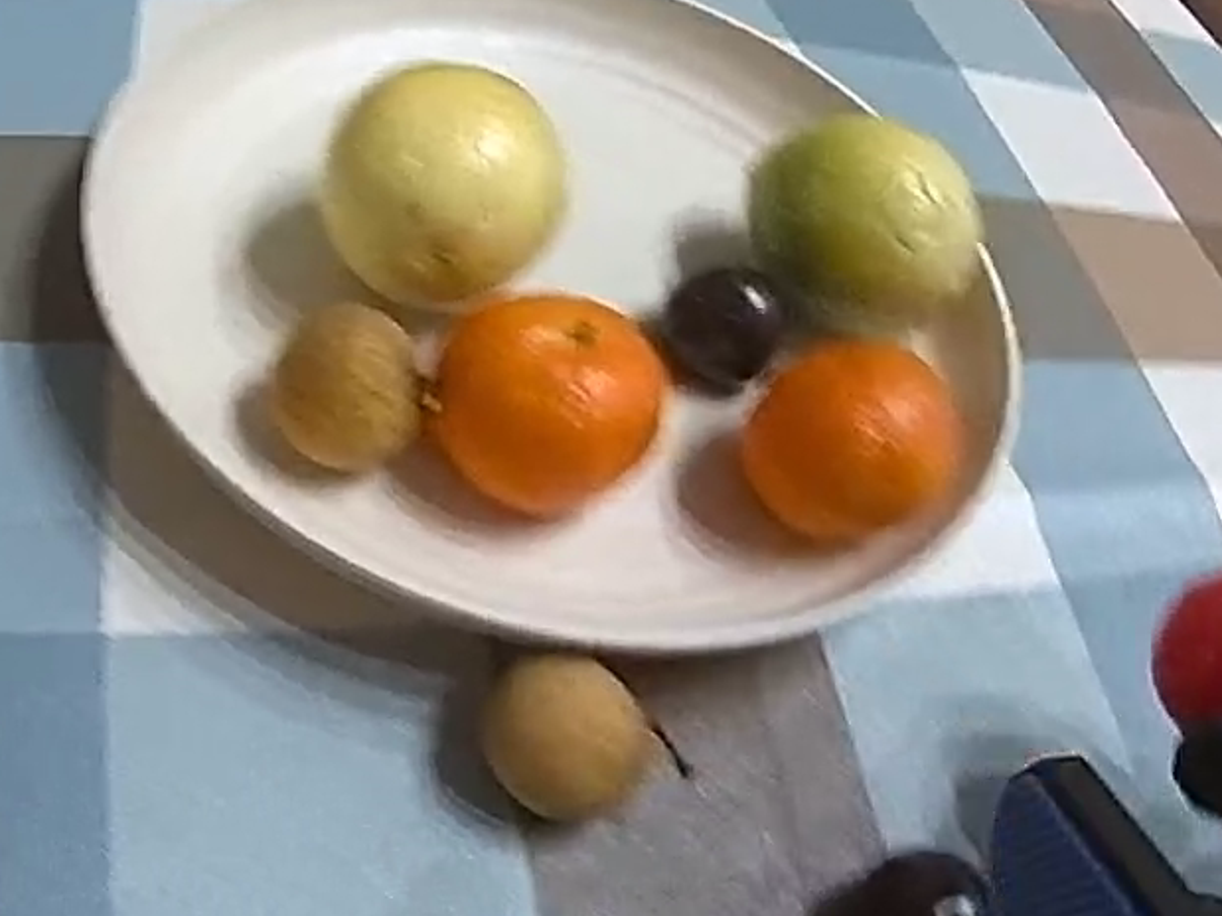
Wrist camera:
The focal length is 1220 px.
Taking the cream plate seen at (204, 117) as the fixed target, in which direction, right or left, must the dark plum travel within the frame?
Left.

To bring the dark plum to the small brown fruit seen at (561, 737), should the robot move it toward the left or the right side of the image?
Left.

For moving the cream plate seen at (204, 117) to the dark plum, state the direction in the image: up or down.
Down.

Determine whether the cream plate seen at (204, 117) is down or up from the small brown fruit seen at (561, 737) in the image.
Up.

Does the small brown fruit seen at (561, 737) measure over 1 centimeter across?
Yep.

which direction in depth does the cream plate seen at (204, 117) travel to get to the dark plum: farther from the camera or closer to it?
Closer.

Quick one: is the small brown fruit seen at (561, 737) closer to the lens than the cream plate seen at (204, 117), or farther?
Closer.

